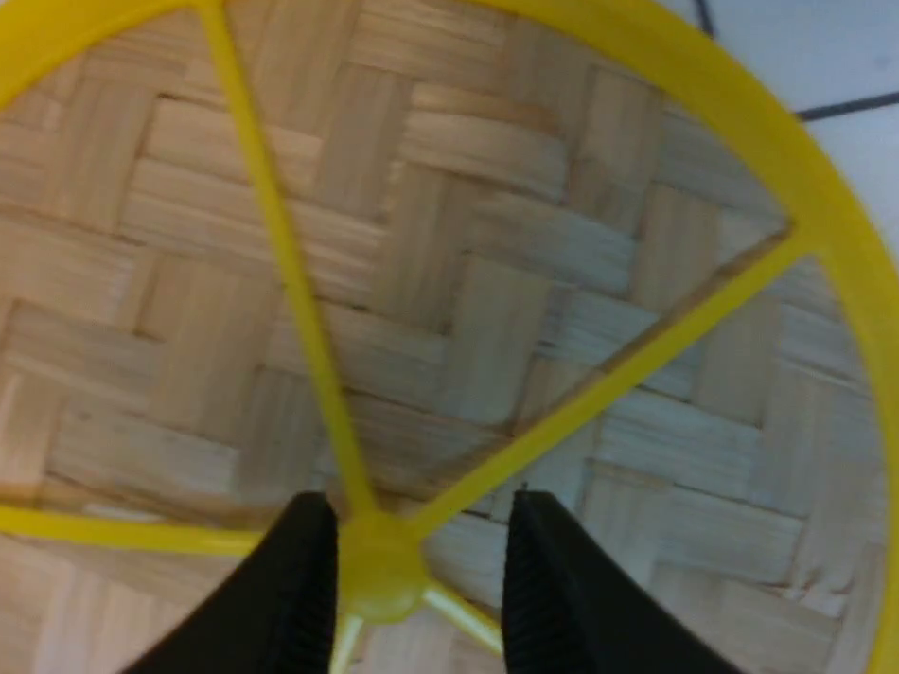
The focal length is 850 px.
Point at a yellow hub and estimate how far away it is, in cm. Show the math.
Location: (383, 568)
Edges: (384, 513), (384, 622)
Span in the image = 622 - 513 = 109 px
Physical span ≈ 2.0 cm
Distance from the camera = focal length × physical span / span in the image = 850 × 2.0 / 109 = 15.6 cm
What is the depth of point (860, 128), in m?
0.159
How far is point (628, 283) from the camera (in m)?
0.157
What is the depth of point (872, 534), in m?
0.163
